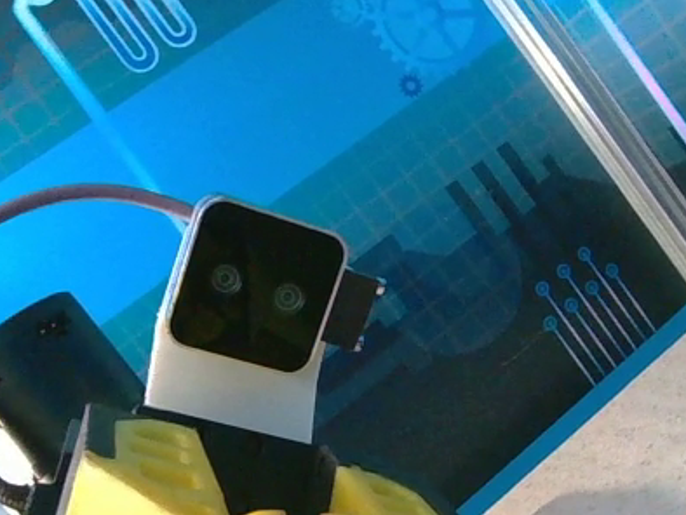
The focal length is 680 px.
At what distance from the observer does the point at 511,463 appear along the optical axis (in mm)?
809

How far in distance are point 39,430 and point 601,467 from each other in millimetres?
571

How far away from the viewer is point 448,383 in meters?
0.810

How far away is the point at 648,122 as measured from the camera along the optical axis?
859 mm

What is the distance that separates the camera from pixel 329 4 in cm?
84.4

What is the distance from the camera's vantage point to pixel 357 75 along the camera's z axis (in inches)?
33.06

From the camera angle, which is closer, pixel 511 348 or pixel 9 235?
pixel 9 235

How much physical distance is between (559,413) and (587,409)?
36 millimetres

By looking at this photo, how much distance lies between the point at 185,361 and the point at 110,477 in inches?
2.84

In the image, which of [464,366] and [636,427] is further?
[464,366]

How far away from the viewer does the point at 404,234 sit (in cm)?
82.4

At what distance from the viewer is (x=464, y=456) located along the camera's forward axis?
80.3 cm

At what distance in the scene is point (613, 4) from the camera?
0.801 m

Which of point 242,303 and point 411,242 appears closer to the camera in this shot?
point 242,303

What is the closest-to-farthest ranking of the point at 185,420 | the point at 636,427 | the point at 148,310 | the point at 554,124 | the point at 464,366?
1. the point at 185,420
2. the point at 636,427
3. the point at 148,310
4. the point at 464,366
5. the point at 554,124

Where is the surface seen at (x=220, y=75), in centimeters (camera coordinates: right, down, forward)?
(-14.3, -21.0, 79.8)

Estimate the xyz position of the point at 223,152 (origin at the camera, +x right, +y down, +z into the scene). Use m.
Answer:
(-0.138, -0.120, 0.786)

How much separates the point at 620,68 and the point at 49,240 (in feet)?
2.273

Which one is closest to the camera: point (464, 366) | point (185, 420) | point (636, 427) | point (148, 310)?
point (185, 420)

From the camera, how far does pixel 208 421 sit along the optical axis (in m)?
0.178

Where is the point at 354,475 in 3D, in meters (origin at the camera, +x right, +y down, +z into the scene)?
(0.003, 0.052, 0.159)

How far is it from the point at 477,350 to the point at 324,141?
309 mm

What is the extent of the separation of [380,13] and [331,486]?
2.559ft
